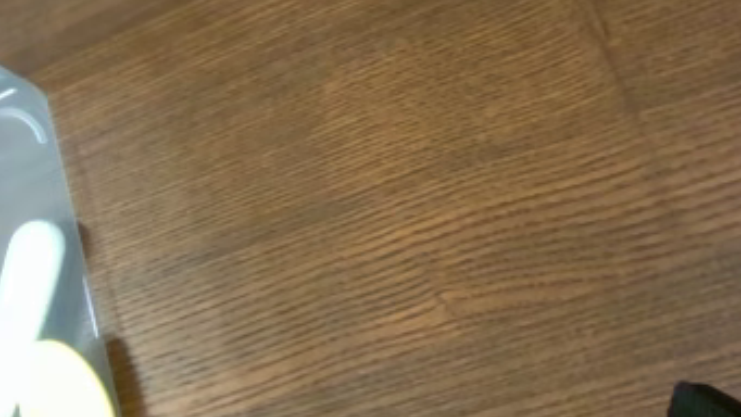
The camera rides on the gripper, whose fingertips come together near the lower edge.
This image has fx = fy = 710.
Would the pale yellow utensil @ [61, 396] remain out ahead of the end effector after it moves 20 centimetres forward?
(A) Yes (B) No
(B)
Should the end effector go left or right so it's aligned with the pale yellow utensil @ [61, 396]?
(A) right (B) left
(B)
